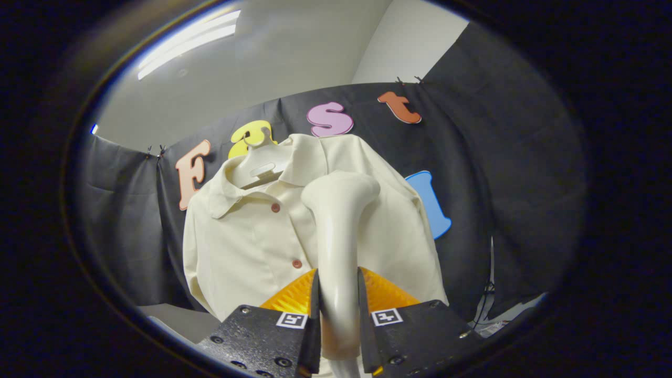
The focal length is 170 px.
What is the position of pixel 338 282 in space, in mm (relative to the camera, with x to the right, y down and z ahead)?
(-1, 73, 112)

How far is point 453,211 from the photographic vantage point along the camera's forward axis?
0.587 m

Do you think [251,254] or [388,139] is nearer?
[251,254]

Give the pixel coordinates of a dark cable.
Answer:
(484, 301)

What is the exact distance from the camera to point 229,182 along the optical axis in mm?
246

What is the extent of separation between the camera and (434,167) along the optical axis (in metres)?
0.655

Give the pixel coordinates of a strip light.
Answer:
(188, 39)

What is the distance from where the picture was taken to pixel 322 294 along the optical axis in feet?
0.356

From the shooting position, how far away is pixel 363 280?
112 mm

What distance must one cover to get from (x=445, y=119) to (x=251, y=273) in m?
1.050

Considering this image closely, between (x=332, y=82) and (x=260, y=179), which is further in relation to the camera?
(x=332, y=82)

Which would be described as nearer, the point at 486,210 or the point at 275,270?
the point at 275,270

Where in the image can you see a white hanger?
[261,165]

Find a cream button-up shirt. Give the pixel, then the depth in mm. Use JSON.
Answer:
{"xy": [246, 246], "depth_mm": 222}

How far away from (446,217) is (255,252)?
2.173 ft

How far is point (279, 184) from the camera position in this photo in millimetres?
251

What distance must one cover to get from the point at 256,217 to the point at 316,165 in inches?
5.25

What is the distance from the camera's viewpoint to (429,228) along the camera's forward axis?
255mm

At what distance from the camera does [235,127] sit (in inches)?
26.32

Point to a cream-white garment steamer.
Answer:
(338, 221)

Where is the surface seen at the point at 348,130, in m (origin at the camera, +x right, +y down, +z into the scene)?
(0.035, -0.317, 0.680)

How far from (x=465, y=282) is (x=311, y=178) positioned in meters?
0.792
